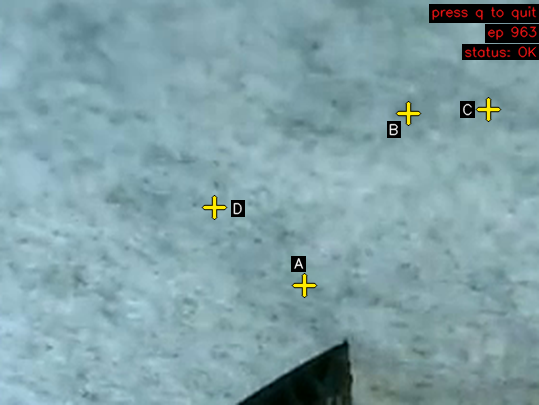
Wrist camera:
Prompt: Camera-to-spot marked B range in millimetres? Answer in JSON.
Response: {"estimate_mm": 89}

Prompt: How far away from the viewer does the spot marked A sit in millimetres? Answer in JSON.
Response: {"estimate_mm": 117}

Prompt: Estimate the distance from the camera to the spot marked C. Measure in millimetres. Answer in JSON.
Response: {"estimate_mm": 85}

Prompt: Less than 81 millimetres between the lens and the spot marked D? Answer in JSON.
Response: {"estimate": false}

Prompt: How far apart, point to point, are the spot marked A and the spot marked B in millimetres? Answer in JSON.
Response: {"estimate_mm": 36}

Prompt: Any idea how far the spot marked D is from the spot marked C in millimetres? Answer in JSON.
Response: {"estimate_mm": 39}

